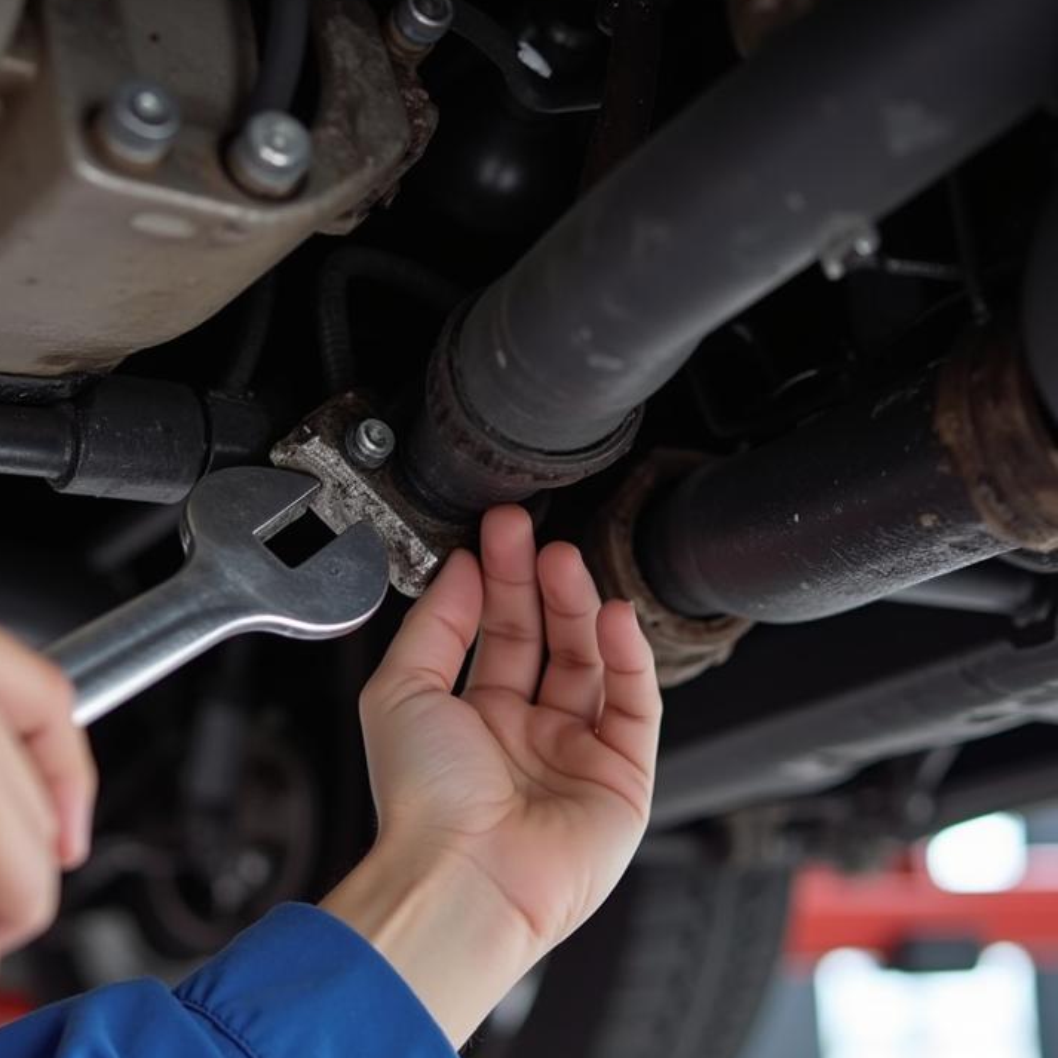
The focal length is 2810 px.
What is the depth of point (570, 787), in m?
1.014
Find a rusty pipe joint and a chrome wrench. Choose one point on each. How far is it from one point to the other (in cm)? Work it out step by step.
Rusty pipe joint: at (483, 450), depth ≈ 90.0 cm
Chrome wrench: at (226, 588), depth ≈ 89.6 cm
Gap in the image plane ≈ 9.3 cm
Depth gap = 90.0 - 89.6 = 0.4 cm
Total distance = √(gap in the image plane² + depth gap²) = √(9.3² + 0.4²) = 9.3 cm
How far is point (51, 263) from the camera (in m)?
0.822
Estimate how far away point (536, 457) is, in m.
0.897
